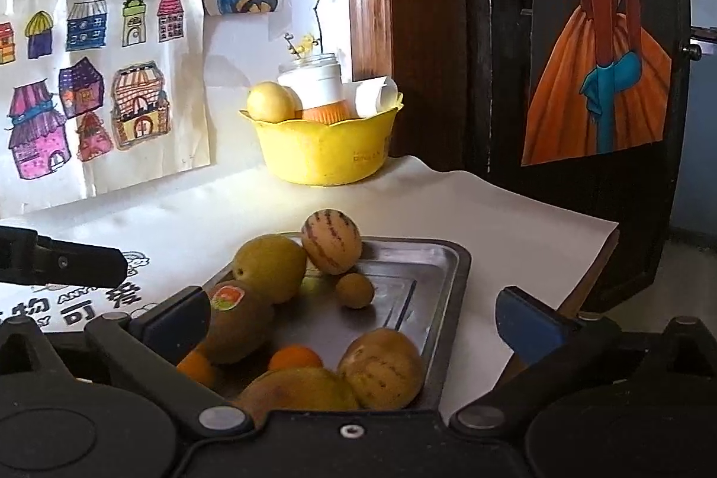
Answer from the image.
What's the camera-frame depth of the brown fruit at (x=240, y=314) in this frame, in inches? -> 10.5
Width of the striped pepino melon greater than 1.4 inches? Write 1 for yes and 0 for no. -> 1
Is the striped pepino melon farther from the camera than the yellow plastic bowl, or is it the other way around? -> yellow plastic bowl
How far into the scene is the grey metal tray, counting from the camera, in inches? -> 14.1
